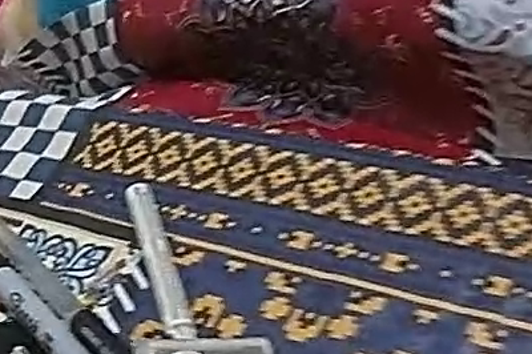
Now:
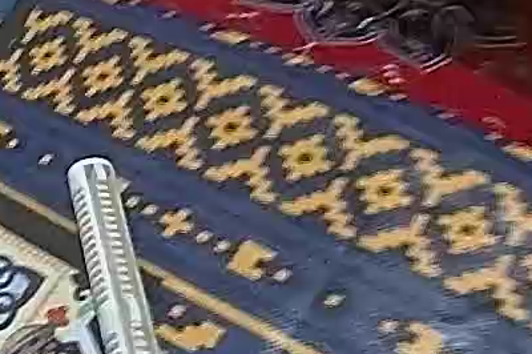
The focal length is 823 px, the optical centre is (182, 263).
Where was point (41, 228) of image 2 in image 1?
[110, 227]
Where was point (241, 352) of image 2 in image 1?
[213, 260]
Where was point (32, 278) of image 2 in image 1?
[106, 250]
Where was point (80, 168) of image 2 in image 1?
[127, 193]
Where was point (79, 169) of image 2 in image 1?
[126, 194]
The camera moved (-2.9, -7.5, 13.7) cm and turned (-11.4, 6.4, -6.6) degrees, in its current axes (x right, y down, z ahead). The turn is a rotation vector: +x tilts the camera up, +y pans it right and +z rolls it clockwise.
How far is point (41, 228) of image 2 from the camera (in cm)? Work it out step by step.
Match in image 1: (110, 227)
Lens distortion: small
Without the rotation = (110, 227) rotated by (11.4, -6.4, 6.6) degrees = (27, 43)
Shift in y = 43 - 228 = -185 px
Pixels from centre = 43 - 263 = -220 px
Depth = (focal length * move down - pixels from centre * move ahead) / shift = (823 * (-7.5) - (-220) * 13.7) / (-185) = (-6172.5 - (-3014)) / (-185) = -3158.5 / (-185) = 17.1 cm
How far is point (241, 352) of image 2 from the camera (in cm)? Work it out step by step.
Match in image 1: (213, 260)
Lens distortion: small
Without the rotation = (213, 260) rotated by (11.4, -6.4, 6.6) degrees = (130, 92)
Shift in y = 92 - 352 = -260 px
Pixels from centre = 92 - 263 = -171 px
Depth = (focal length * move down - pixels from centre * move ahead) / shift = (823 * (-7.5) - (-171) * 13.7) / (-260) = (-6172.5 - (-2342.7)) / (-260) = -3829.8 / (-260) = 14.7 cm
